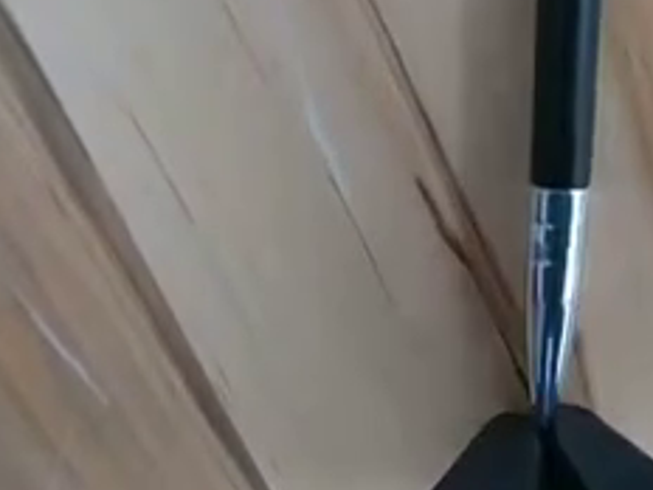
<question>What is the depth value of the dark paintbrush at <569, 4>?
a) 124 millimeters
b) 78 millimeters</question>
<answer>b) 78 millimeters</answer>
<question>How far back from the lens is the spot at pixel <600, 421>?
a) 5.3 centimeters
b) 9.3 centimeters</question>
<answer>b) 9.3 centimeters</answer>
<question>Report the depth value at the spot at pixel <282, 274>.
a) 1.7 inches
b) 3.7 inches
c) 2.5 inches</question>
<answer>b) 3.7 inches</answer>
